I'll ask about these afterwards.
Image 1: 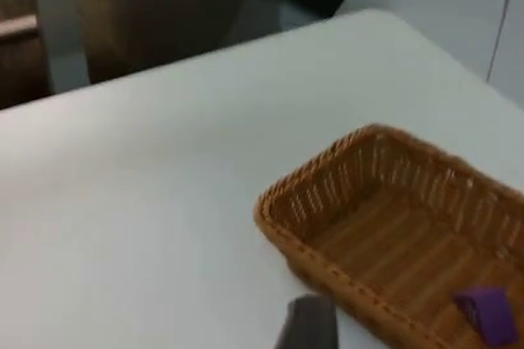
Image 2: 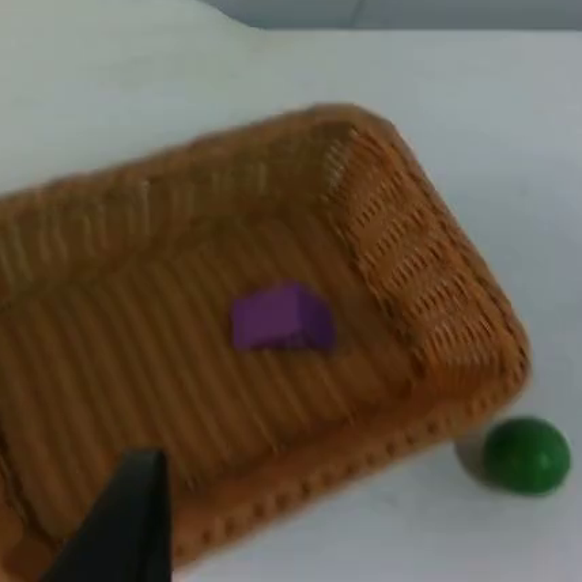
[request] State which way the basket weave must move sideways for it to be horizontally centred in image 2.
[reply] Right.
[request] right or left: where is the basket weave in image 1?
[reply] Right.
